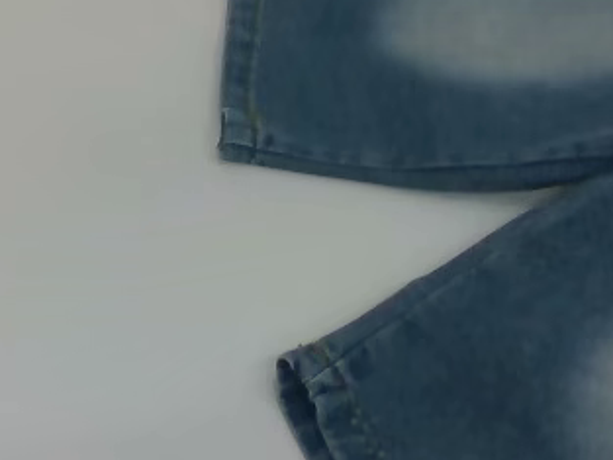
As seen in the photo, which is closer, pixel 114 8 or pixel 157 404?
pixel 157 404

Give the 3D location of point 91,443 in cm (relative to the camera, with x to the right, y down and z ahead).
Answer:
(-8.8, 8.8, 48.5)

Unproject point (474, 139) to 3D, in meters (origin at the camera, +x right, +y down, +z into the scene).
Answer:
(0.080, -0.043, 0.581)

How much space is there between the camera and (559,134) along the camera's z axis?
1.903 feet

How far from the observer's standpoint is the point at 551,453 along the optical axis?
18.77 inches

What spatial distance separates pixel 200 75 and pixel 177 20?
4.5 cm

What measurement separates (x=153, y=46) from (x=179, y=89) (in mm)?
36

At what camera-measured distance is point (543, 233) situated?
541 mm

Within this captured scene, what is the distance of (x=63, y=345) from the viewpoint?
51.7 centimetres

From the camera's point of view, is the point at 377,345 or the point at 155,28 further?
the point at 155,28

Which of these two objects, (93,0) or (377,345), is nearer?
(377,345)

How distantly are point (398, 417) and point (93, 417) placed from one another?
0.417 feet

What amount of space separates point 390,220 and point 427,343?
80mm

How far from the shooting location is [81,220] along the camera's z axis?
563 millimetres

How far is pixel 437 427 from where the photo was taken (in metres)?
0.487

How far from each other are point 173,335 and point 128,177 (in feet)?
0.322

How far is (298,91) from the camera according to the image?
611mm

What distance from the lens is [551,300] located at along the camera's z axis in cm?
51.9

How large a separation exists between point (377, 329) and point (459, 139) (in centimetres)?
11.9

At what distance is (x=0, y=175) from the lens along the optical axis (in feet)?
1.902

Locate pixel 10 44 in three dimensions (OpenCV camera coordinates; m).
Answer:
(-0.156, -0.098, 0.641)
